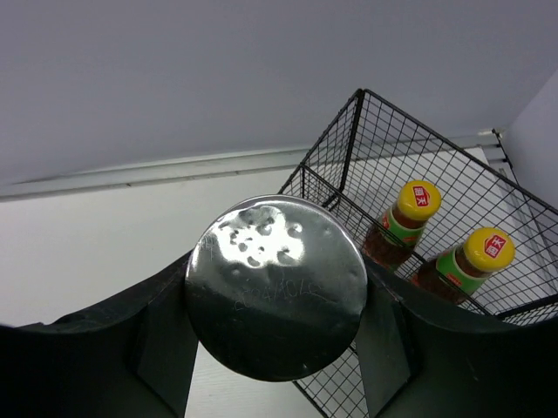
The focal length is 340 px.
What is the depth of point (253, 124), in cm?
51.8
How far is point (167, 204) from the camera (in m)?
0.546
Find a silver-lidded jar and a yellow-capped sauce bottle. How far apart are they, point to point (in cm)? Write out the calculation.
Silver-lidded jar: at (272, 292), depth ≈ 10.8 cm
Yellow-capped sauce bottle: at (403, 222), depth ≈ 29.3 cm
Offset in the image plane ≈ 11.1 cm
Depth offset = 29.3 - 10.8 = 18.5 cm
Straight-line distance = √(offset in the image plane² + depth offset²) = √(11.1² + 18.5²) = 21.6 cm
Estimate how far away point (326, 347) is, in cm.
10.7
